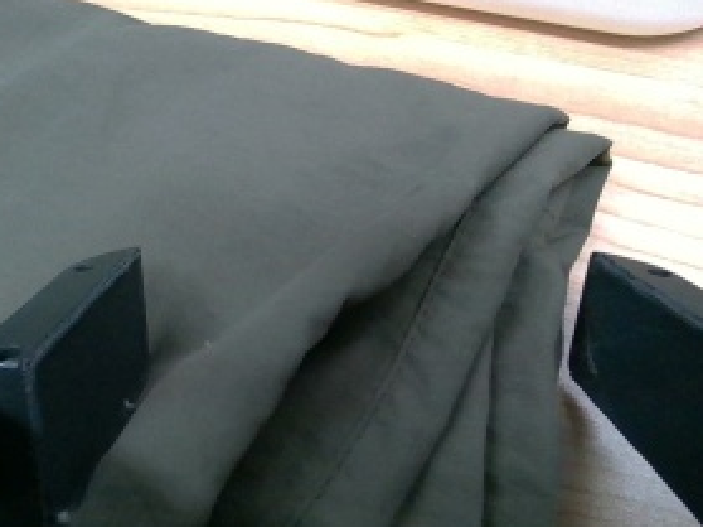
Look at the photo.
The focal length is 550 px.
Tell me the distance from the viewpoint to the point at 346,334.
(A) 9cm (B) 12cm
(A) 9cm
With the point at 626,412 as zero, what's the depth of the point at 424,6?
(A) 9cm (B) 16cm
(A) 9cm
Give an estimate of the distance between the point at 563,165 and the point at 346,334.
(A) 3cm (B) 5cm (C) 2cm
(B) 5cm
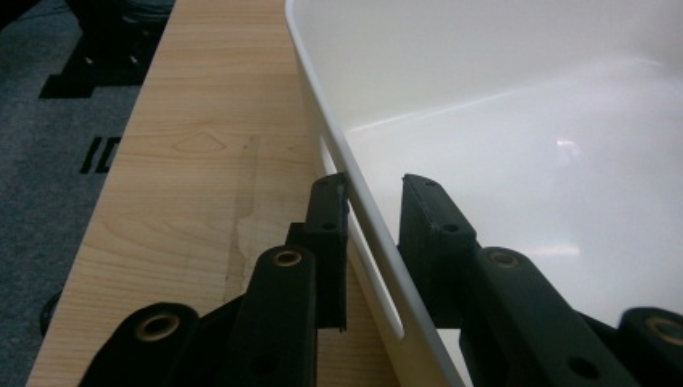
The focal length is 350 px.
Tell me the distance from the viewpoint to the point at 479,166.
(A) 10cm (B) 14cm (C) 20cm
(C) 20cm
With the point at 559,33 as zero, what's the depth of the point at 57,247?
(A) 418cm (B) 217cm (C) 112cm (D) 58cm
(D) 58cm
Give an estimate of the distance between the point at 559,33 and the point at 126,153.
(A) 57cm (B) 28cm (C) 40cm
(B) 28cm
